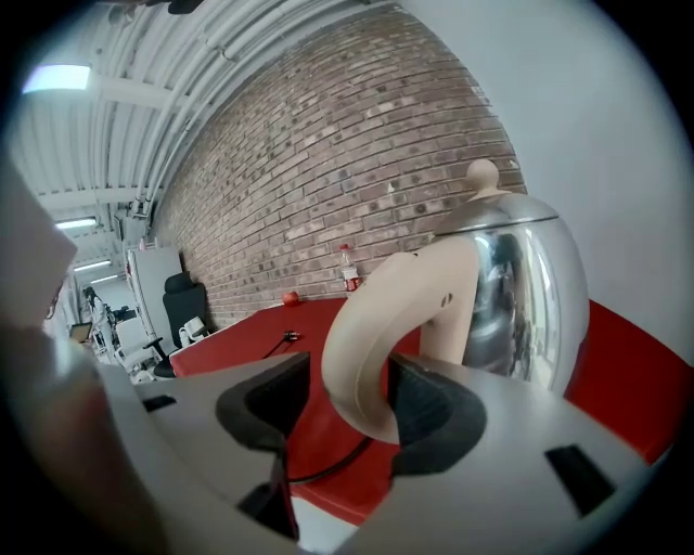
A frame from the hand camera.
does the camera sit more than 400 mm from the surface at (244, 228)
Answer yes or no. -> Yes.
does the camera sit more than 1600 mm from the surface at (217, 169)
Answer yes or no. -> No.
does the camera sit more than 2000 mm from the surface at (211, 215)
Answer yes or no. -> No.
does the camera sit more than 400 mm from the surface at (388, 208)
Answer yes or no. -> Yes.
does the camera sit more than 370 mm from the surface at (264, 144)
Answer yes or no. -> Yes.
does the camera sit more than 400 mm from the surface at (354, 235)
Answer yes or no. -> Yes.
